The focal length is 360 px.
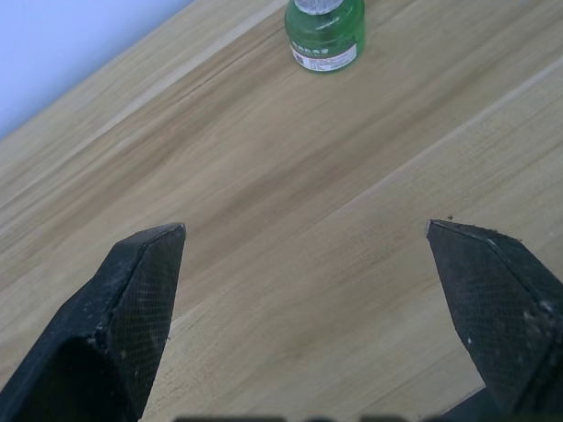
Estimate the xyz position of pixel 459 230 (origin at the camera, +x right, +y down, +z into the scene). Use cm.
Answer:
(4.3, 0.5, 8.8)

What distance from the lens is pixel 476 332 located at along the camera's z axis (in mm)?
80

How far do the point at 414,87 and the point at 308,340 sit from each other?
16.8 cm

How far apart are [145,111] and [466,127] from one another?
0.718 feet

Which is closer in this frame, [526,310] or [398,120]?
[526,310]

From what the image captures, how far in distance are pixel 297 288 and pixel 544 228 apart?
13.9cm

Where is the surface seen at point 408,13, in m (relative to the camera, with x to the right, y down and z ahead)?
(0.085, -0.132, 0.239)

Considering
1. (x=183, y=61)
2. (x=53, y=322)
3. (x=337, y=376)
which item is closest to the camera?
(x=53, y=322)

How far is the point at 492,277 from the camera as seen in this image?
7.4cm

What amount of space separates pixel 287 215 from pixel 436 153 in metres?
0.10

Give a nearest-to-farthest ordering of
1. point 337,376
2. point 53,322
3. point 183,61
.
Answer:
1. point 53,322
2. point 337,376
3. point 183,61

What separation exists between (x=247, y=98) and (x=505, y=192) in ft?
0.56

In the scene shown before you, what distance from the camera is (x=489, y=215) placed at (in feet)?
0.66

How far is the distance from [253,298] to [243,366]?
0.04 metres

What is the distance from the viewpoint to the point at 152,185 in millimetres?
250

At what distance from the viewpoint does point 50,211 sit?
26.4cm

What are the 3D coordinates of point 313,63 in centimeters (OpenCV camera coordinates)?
(2.0, -9.3, 22.6)

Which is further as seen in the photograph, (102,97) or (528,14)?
(102,97)

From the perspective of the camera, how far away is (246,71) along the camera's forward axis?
0.839ft

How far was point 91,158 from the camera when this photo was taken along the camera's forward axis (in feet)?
0.87

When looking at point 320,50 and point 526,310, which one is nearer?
point 526,310

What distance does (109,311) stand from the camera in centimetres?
6.2

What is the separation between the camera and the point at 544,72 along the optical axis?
0.21m
